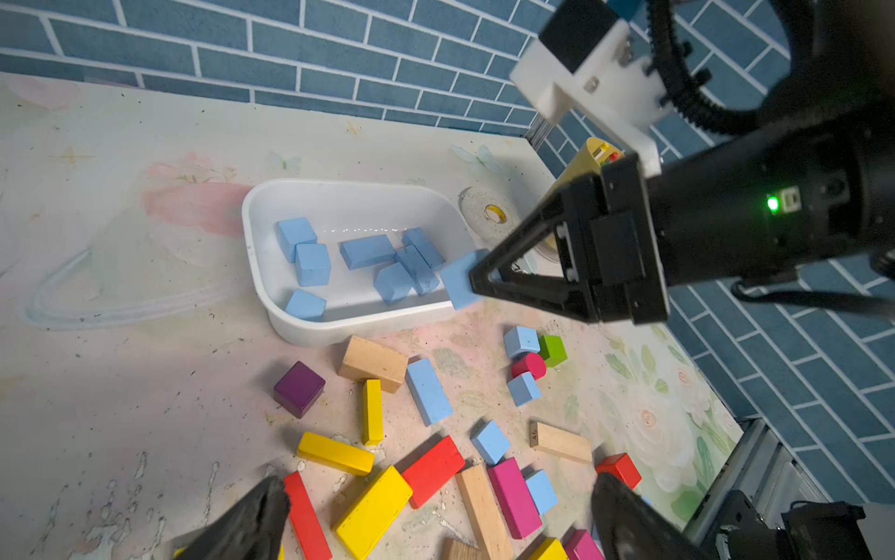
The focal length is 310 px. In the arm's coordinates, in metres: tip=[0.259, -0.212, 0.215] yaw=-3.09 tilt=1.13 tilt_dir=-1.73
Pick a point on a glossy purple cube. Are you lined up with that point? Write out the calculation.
Glossy purple cube: at (299, 388)
Going straight down, the gripper lands at: (331, 516)
Offset right in the picture: about -0.045 m
Offset up in the picture: about 0.080 m
Picture right, in the arm's axes = (cos(yaw), sin(yaw)) = (cos(-3.09), sin(-3.09)) = (-0.999, -0.052)
Picture up, in the arm's axes = (-sin(yaw), cos(yaw)) = (0.052, -0.999)
Move = offset right * picture right + offset up * picture up = -0.045 * (-0.999, -0.052) + 0.080 * (0.052, -0.999) = (0.049, -0.078) m
New position = tip + move = (0.259, -0.212) + (0.049, -0.078) = (0.308, -0.290) m
Length of the move = sqrt(0.049^2 + (-0.078)^2) = 0.092 m
Lined up (within 0.02 m)? 0.092 >= 0.02, so no
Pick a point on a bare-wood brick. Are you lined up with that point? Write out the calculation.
Bare-wood brick: at (374, 362)
Going straight down, the gripper lands at: (331, 516)
Offset right in the picture: about 0.014 m
Offset up in the picture: about 0.111 m
Picture right, in the arm's axes = (cos(yaw), sin(yaw)) = (cos(-3.09), sin(-3.09)) = (-0.999, -0.052)
Picture up, in the arm's axes = (-sin(yaw), cos(yaw)) = (0.052, -0.999)
Move = offset right * picture right + offset up * picture up = 0.014 * (-0.999, -0.052) + 0.111 * (0.052, -0.999) = (-0.008, -0.112) m
New position = tip + move = (0.259, -0.212) + (-0.008, -0.112) = (0.251, -0.324) m
Length of the move = sqrt((-0.008)^2 + (-0.112)^2) = 0.112 m
Lined up (within 0.02 m)? 0.112 >= 0.02, so no
